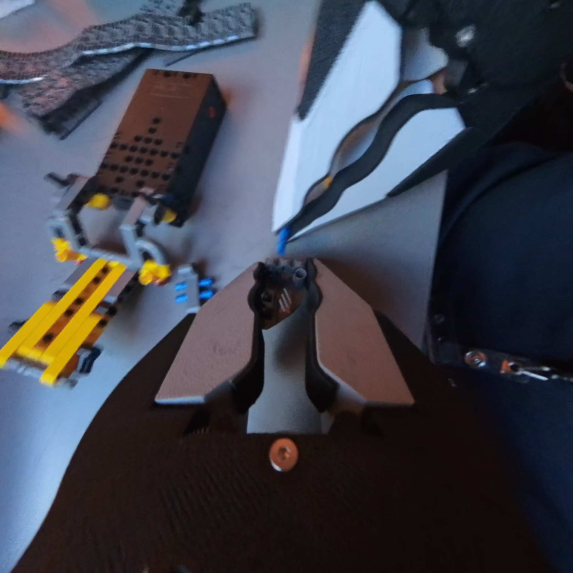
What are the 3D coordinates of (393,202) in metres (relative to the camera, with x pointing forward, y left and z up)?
(0.159, -0.070, 0.055)

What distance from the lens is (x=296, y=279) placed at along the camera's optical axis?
0.424 ft

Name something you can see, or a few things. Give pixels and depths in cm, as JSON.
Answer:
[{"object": "pale tabletop", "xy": [248, 155], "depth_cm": 18.0}, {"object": "grey studded plate", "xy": [130, 40], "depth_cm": 19.8}, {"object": "yellow-and-grey brick model", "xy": [77, 297], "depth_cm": 14.6}, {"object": "small dark brick assembly", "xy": [277, 293], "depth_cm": 13.5}, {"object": "small blue pin", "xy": [282, 240], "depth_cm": 15.3}, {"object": "black perforated box", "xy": [161, 142], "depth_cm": 16.4}]

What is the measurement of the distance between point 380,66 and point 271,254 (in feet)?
0.340

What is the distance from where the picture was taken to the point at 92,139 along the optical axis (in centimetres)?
20.1

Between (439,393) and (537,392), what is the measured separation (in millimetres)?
99

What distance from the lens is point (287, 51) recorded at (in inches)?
7.81

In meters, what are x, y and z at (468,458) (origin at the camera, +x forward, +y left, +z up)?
(0.053, -0.040, -0.038)

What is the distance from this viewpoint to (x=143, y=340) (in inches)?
6.15

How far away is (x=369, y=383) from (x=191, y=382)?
0.050 metres

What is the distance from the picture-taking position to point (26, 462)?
0.479 ft

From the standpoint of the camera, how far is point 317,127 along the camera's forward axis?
0.106 m

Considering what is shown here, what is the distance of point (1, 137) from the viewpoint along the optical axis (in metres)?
0.213

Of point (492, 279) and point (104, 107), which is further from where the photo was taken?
point (104, 107)

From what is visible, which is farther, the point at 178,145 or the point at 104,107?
the point at 104,107

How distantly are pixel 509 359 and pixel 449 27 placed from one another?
14.9 centimetres

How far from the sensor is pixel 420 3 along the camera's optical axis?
79mm

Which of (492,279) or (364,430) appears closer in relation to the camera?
(364,430)
